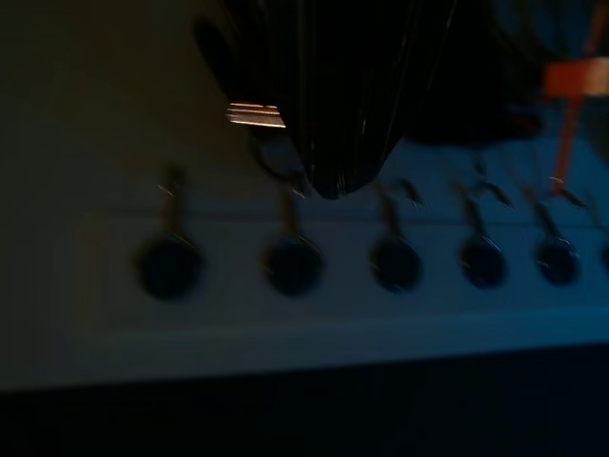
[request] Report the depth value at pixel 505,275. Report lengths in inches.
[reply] Approximately 6.6 in.
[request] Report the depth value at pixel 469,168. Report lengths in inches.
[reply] Approximately 7.0 in.
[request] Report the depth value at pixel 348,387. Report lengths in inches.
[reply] Approximately 5.5 in.
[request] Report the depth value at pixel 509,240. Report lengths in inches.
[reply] Approximately 6.8 in.
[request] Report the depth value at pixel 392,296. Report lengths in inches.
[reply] Approximately 6.0 in.
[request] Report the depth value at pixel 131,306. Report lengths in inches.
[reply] Approximately 4.9 in.
